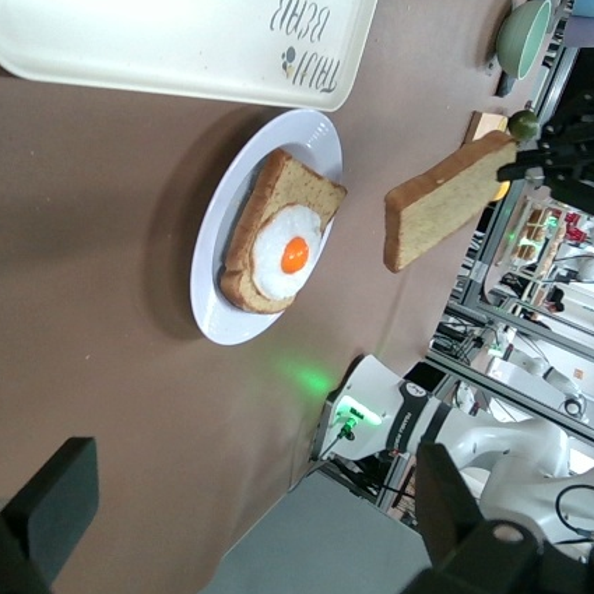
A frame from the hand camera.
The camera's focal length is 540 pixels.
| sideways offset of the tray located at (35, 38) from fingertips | left by 11 centimeters |
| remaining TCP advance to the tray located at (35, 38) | 11 centimeters |
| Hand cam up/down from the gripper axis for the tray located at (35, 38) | up |
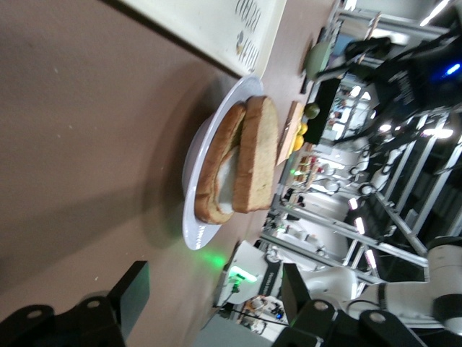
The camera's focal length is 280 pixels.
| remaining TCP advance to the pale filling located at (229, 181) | 18 centimeters |
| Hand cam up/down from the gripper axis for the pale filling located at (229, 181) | up |
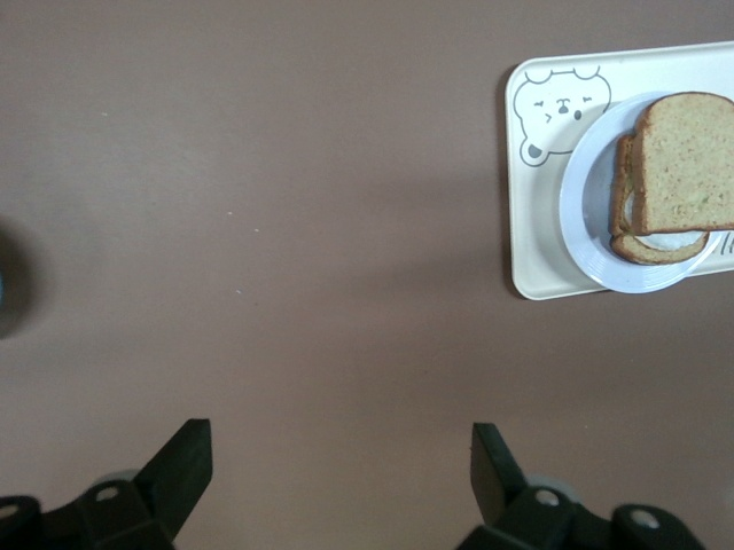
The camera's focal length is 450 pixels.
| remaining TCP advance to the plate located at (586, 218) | 35 centimeters |
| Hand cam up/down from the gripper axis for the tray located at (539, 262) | up |
